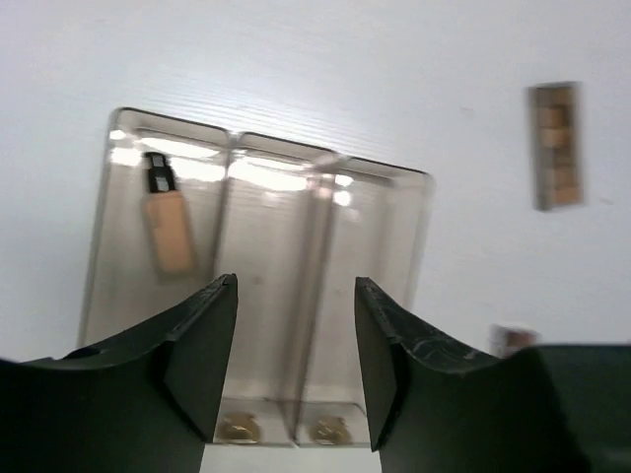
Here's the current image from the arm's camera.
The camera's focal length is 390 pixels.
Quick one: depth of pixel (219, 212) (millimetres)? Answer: 325 millimetres.
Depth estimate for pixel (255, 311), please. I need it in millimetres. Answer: 341 millimetres.
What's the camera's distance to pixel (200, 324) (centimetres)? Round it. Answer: 10 centimetres.
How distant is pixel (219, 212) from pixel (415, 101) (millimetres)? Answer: 207 millimetres.
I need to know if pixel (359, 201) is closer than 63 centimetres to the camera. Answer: Yep.
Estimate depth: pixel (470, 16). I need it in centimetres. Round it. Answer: 36 centimetres.
